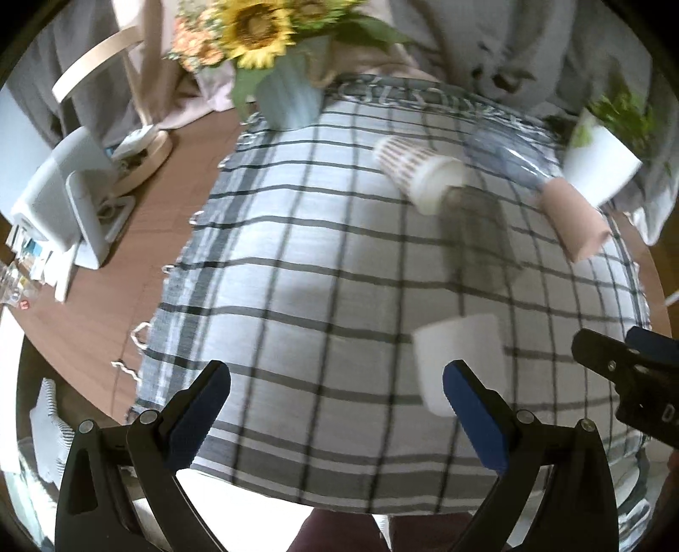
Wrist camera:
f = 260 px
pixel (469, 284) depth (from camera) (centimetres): 23
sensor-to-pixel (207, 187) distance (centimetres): 32
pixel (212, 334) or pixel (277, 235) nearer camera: pixel (212, 334)
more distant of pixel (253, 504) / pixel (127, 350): pixel (127, 350)
